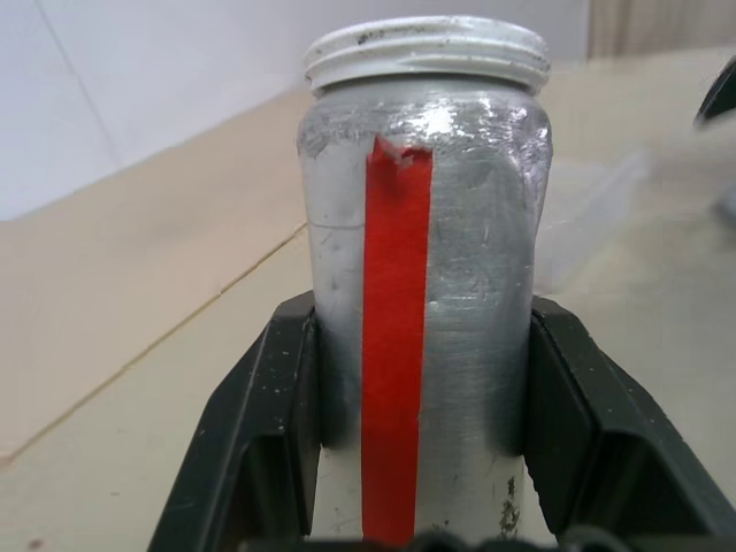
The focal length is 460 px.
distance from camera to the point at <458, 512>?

I'd say 7.7 cm.

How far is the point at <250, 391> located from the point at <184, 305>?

Around 23.7 cm.

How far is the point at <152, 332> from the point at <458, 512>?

The distance is about 23.4 cm.

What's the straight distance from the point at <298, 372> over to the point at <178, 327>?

That's roughly 21.9 cm.

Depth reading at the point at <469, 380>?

7.1 cm.

